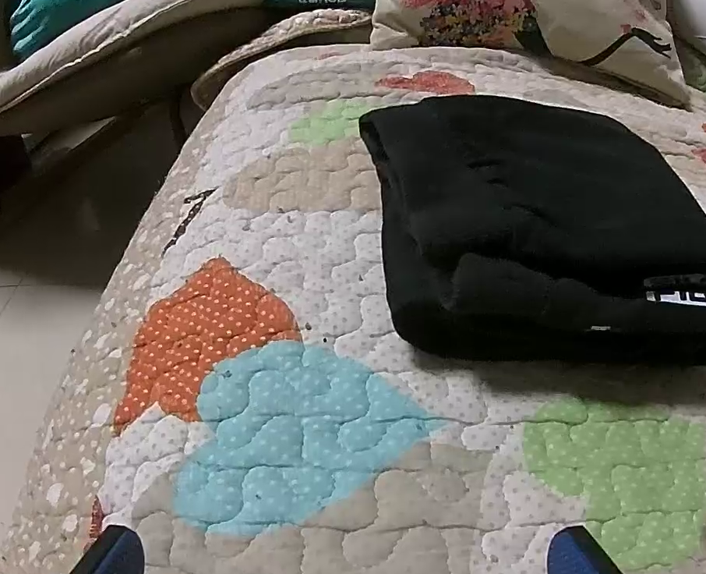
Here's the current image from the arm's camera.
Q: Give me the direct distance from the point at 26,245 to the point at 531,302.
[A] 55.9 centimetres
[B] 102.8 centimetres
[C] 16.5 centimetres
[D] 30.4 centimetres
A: B
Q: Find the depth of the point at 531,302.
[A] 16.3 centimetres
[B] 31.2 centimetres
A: A
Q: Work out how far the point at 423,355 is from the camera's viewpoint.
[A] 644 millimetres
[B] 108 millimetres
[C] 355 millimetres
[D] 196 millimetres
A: D
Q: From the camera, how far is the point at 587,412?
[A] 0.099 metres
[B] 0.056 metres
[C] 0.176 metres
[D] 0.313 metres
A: C
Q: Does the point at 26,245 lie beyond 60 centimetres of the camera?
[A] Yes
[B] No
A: A
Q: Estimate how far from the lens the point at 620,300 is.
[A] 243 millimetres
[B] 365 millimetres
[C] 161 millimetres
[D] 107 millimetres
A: C
